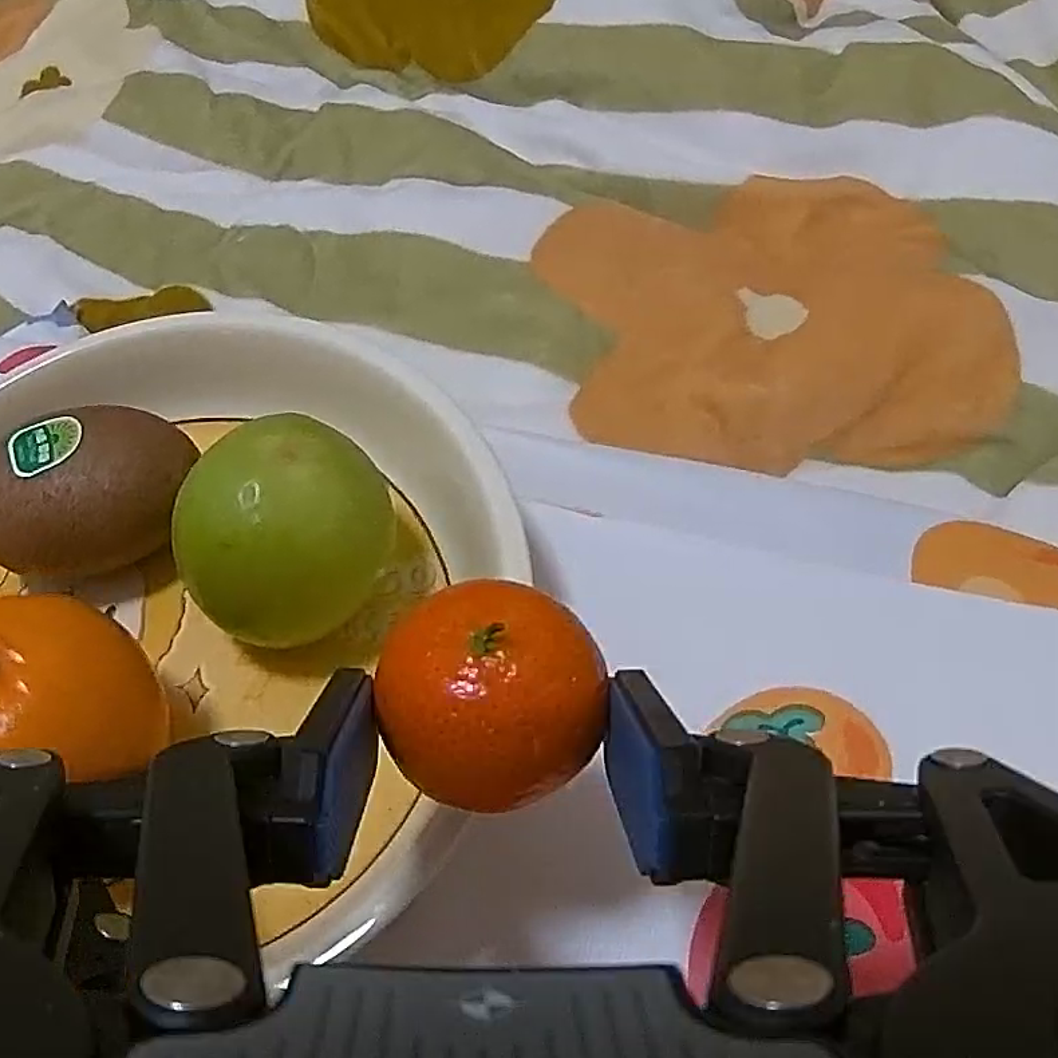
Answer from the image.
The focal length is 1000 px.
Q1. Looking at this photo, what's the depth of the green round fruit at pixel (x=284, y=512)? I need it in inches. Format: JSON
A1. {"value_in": 8.4}

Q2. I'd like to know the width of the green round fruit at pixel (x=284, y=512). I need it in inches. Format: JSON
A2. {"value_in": 2.1}

